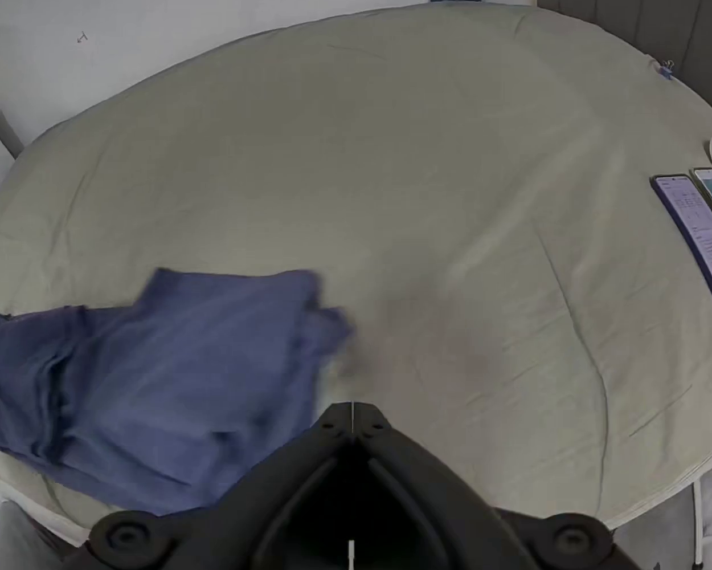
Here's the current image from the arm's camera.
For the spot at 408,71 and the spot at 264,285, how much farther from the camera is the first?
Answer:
17.1 cm
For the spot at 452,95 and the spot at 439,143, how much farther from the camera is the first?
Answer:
4.9 cm
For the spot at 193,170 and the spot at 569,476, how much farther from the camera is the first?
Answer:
21.2 cm
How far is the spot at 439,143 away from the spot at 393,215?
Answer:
11.5 cm
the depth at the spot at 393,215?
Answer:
27.7 cm
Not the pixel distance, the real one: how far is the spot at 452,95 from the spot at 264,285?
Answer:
34.1 cm
